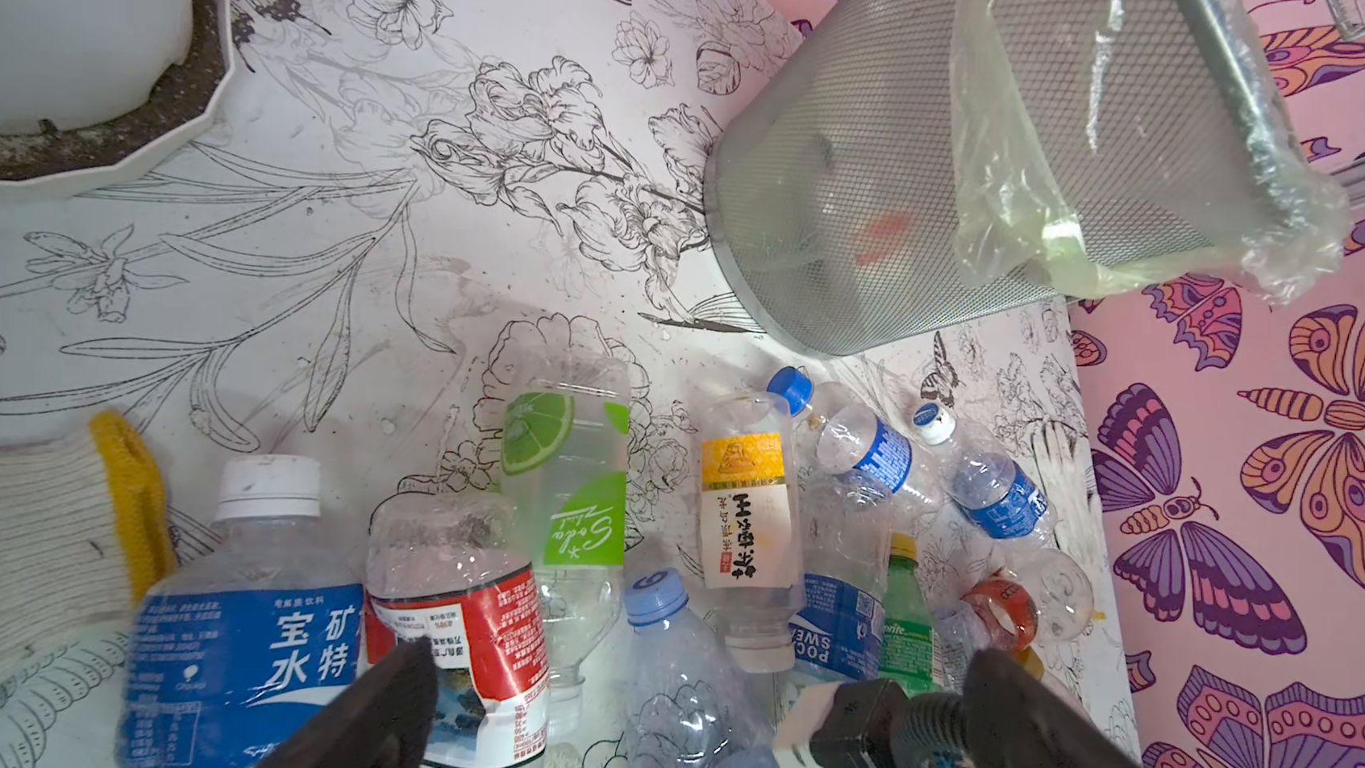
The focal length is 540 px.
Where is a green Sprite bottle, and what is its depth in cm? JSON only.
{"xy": [907, 619], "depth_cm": 36.8}
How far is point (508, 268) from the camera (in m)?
0.317
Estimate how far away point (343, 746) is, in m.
0.069
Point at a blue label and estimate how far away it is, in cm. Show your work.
Pixel: (837, 629)
Endpoints: (796, 615), (882, 640)
Size in pixels = √((882 − 796)² + (640 − 615)²) = 90 px
Actual size ≈ 5.4 cm
Distance = focal length × actual size / size in pixels = 540 × 5.4 / 90 = 32.4 cm
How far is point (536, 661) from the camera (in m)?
0.204
